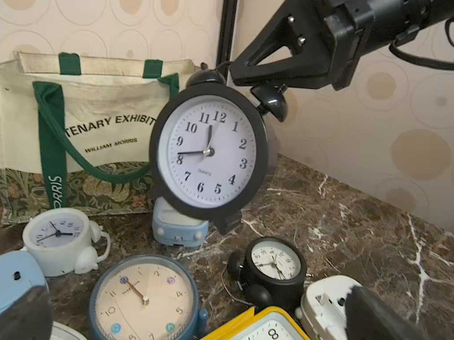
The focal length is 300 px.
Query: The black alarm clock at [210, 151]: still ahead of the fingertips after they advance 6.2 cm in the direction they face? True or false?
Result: True.
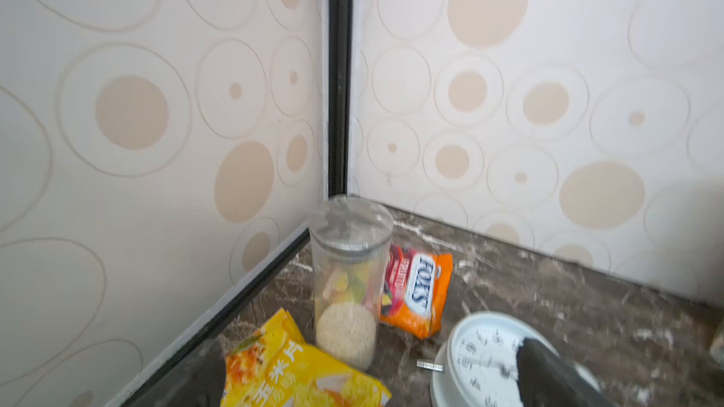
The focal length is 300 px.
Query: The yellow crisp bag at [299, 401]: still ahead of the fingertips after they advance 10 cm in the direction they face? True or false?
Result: False.
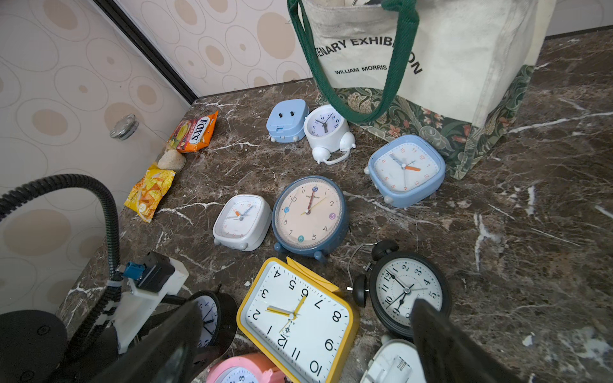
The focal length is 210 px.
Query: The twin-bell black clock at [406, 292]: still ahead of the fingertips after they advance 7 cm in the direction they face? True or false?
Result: True.
